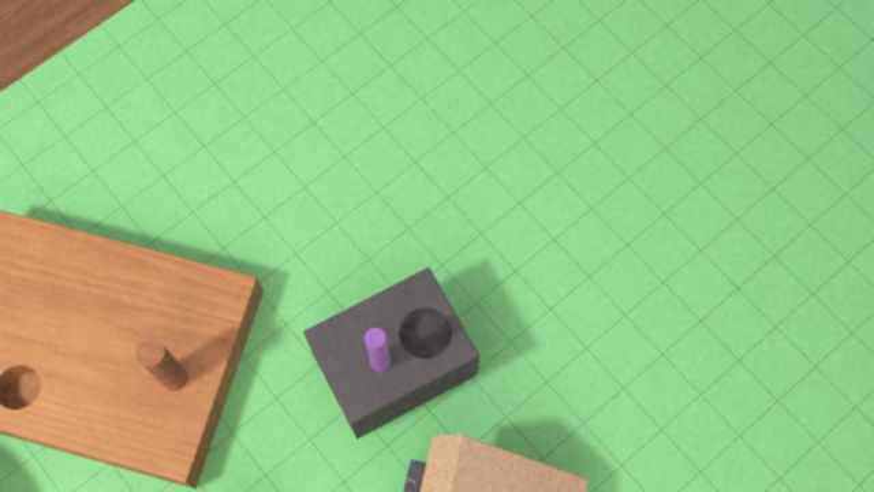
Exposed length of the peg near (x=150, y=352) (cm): 5.1 cm
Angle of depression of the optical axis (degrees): 70 deg
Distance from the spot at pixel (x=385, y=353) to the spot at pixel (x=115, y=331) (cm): 15.1 cm
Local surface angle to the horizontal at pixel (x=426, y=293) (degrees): 0 deg
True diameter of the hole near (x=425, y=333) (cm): 2.7 cm
